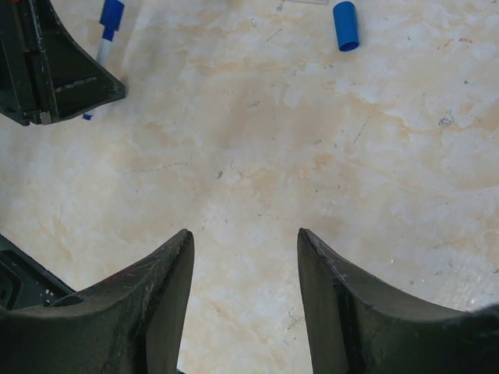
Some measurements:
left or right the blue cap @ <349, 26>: right
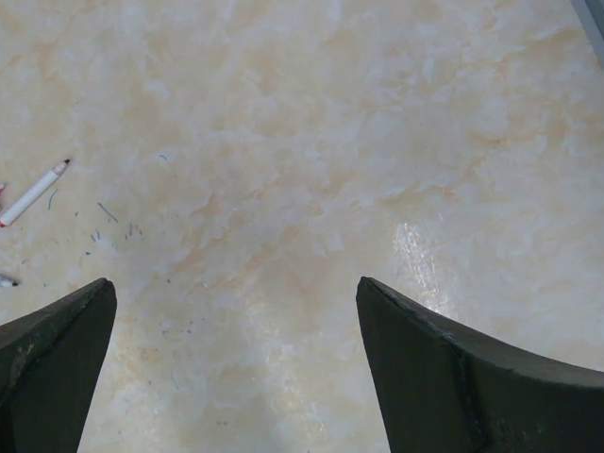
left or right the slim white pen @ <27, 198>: left
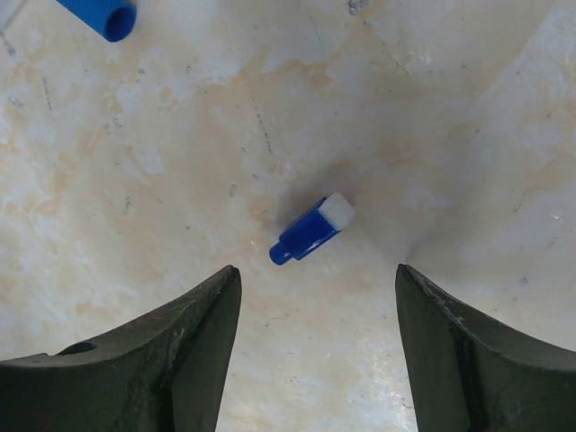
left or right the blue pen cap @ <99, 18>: left
